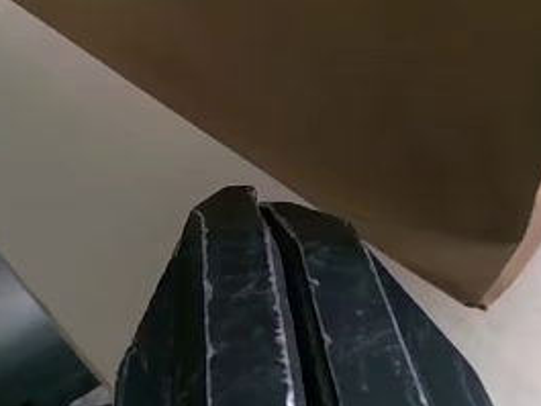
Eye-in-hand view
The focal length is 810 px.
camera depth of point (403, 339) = 7 cm
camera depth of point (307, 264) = 8 cm
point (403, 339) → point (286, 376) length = 1 cm
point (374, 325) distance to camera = 7 cm
